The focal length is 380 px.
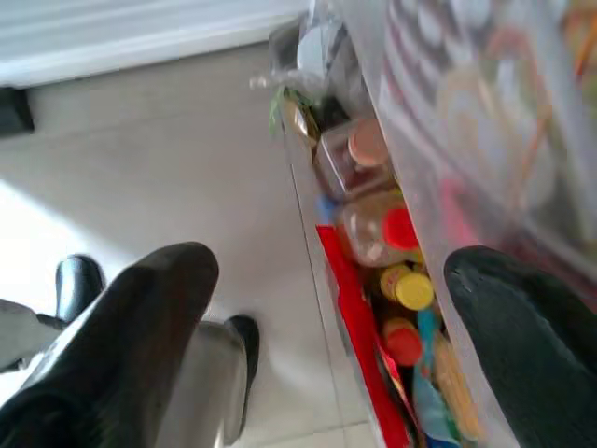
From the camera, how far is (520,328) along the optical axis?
7.1 centimetres

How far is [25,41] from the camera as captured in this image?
1.809ft

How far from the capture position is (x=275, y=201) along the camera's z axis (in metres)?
0.67

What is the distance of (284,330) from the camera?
0.66 metres

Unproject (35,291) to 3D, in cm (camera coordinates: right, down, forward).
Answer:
(-45.5, 12.4, 65.1)

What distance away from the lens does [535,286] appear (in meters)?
0.07

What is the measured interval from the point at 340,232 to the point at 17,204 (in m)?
0.59

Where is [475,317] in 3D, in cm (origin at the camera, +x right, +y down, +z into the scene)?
(4.1, 2.3, 8.8)

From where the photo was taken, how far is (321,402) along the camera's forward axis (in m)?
0.67

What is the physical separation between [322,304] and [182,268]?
0.61m

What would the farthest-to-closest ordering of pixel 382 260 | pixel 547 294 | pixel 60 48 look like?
1. pixel 60 48
2. pixel 382 260
3. pixel 547 294

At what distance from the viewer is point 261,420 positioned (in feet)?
2.17

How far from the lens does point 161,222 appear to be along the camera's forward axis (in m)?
0.66

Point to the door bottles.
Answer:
(392, 271)

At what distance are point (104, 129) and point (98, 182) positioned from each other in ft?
0.30

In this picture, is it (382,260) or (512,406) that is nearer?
(512,406)
